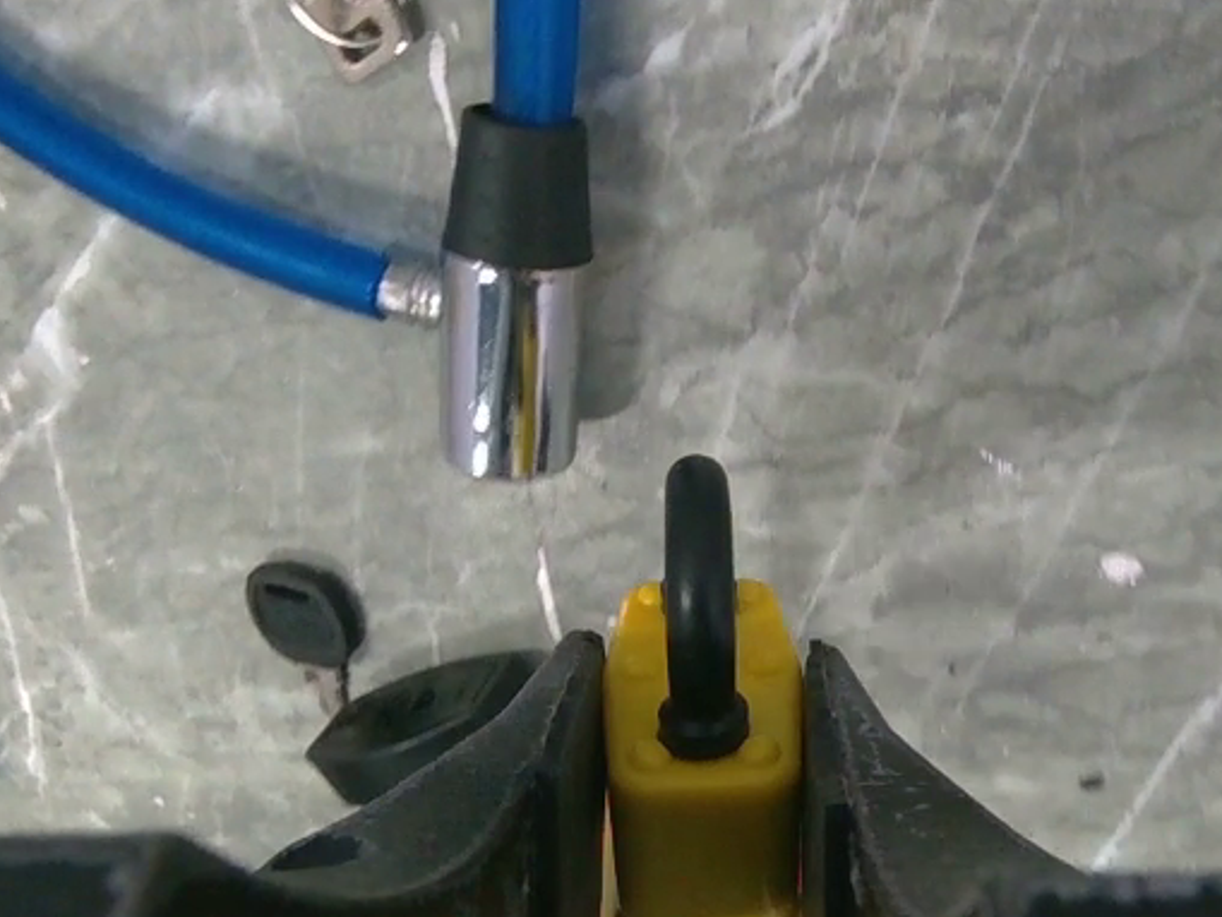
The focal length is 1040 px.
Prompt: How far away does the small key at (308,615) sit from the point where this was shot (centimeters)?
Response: About 24.4cm.

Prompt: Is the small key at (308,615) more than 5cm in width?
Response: Nope.

